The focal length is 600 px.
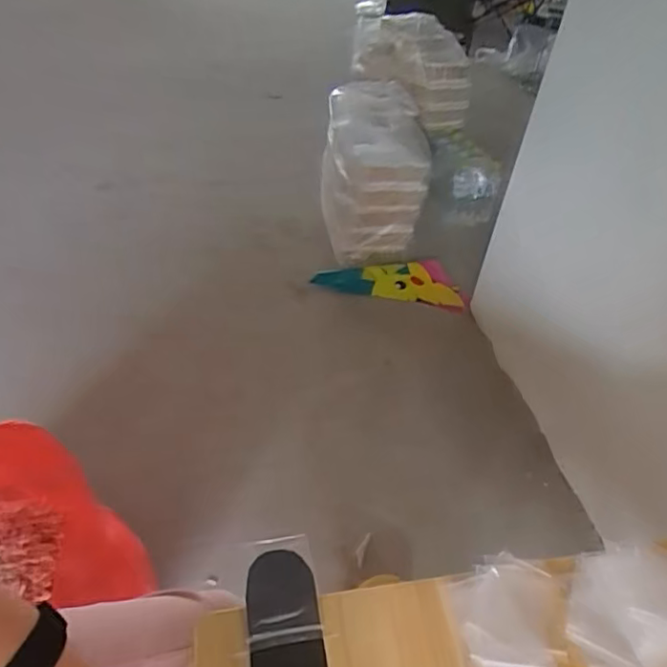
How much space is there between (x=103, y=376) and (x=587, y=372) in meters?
1.152

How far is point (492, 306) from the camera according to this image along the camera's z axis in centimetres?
154.9

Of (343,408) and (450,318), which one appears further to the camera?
(450,318)

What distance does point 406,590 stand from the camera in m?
0.553

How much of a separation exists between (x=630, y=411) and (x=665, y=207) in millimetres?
466

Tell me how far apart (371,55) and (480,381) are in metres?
1.329

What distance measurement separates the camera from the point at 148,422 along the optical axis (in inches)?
55.56

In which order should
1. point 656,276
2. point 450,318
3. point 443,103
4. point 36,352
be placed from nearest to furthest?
1. point 656,276
2. point 36,352
3. point 450,318
4. point 443,103

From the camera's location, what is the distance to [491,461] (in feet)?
4.432

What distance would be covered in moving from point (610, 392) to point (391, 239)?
75.9 centimetres

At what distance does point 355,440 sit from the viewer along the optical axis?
1.417m

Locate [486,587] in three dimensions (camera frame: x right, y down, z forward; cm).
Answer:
(14.7, 24.2, 55.2)

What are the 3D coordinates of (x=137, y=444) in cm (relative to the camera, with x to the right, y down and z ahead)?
(-44.0, 25.2, 138.4)

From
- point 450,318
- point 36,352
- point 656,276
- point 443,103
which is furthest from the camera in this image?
point 443,103

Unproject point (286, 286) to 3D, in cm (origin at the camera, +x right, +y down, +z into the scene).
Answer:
(-13.4, -13.7, 176.1)

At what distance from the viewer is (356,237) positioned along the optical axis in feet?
5.790

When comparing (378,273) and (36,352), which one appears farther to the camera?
(378,273)

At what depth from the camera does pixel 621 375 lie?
1.358 m

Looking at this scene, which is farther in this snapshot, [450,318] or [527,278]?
[450,318]

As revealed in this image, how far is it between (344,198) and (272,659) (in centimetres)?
141.8

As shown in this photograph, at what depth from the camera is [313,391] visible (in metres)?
1.484

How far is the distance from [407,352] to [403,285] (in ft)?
0.955

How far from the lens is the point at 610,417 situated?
1.358 meters
